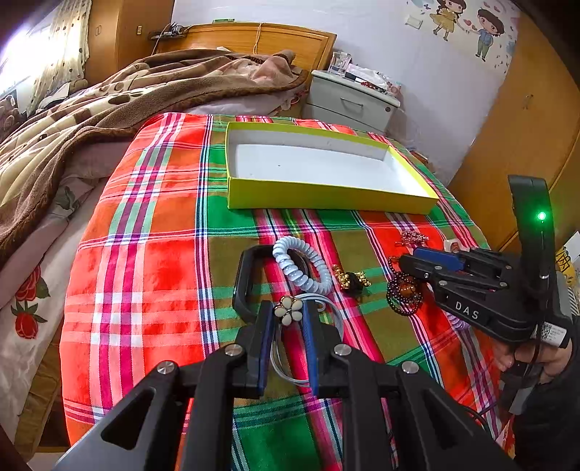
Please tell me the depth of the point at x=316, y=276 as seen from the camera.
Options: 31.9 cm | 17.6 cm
17.6 cm
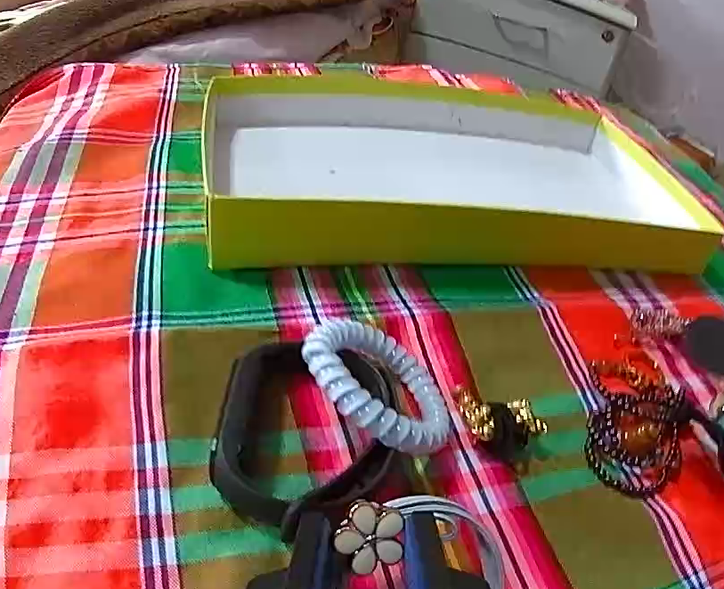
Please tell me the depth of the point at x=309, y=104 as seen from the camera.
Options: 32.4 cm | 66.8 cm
32.4 cm
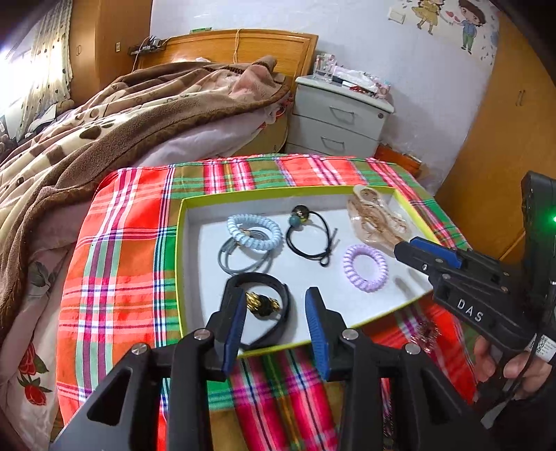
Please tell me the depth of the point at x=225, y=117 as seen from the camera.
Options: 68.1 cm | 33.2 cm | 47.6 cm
47.6 cm
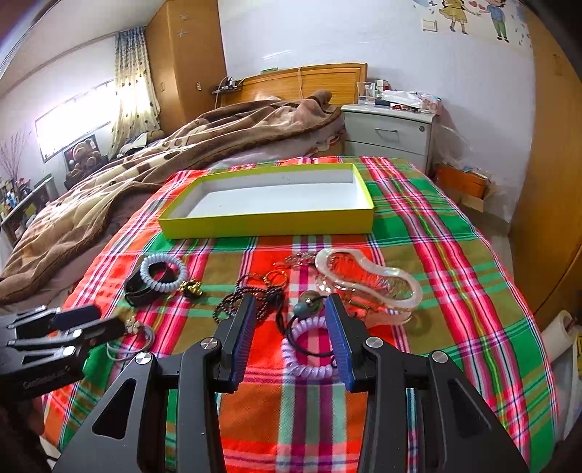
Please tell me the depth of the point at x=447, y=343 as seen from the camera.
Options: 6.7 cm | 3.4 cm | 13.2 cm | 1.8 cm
13.2 cm
